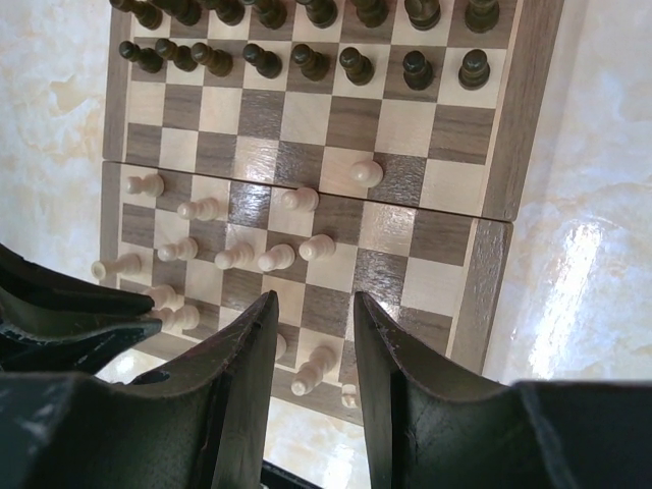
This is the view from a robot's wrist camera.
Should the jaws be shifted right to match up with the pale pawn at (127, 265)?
No.
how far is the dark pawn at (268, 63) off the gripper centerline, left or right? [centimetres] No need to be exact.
3 centimetres left.
